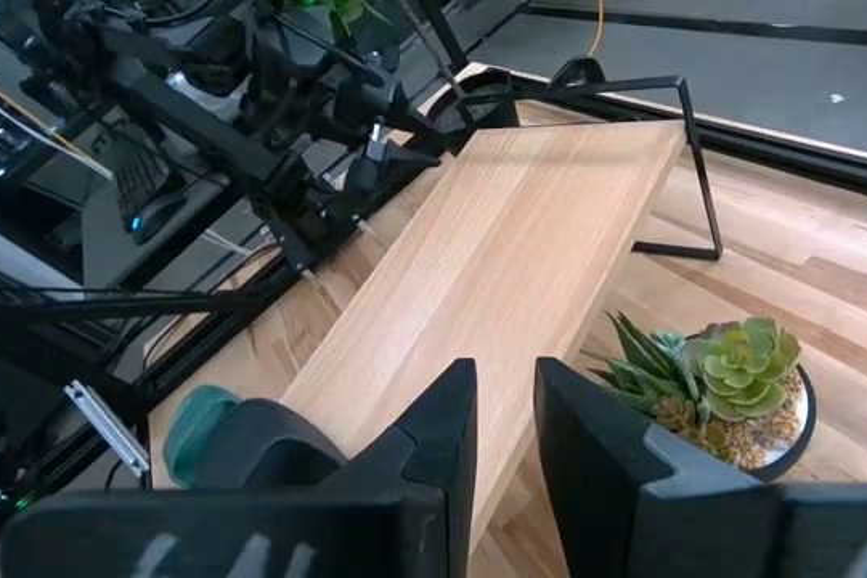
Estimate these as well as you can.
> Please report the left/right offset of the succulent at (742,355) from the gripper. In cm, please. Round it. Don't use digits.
Right by sixteen centimetres.
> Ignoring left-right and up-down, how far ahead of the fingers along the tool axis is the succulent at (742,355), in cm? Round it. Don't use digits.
Nineteen centimetres.
